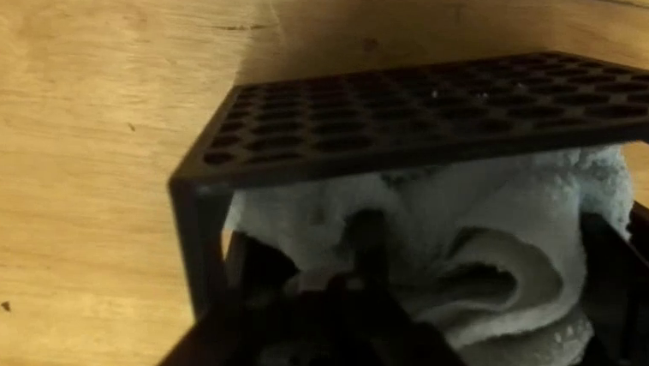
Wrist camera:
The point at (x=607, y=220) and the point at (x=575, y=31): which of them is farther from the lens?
the point at (x=575, y=31)

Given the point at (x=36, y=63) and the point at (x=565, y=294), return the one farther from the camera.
the point at (x=36, y=63)

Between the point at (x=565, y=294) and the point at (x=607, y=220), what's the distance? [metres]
around 0.021 metres

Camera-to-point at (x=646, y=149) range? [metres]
around 0.270 metres

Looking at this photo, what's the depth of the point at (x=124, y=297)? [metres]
around 0.279 metres

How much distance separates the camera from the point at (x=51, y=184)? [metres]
around 0.263 metres

